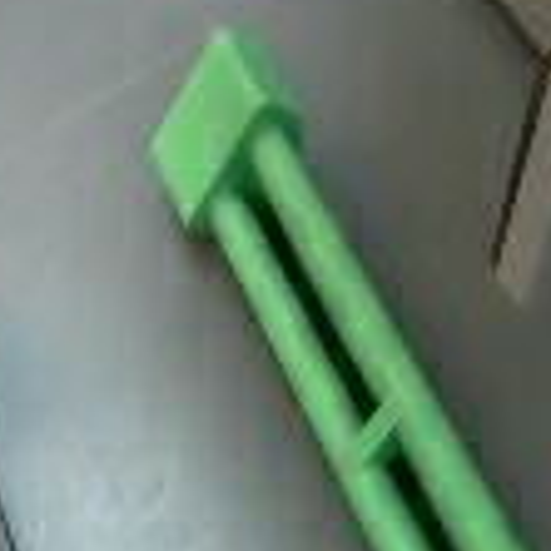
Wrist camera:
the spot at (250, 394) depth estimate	228 mm
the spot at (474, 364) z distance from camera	230 mm
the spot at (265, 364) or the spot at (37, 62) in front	the spot at (265, 364)
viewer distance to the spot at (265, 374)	230 mm
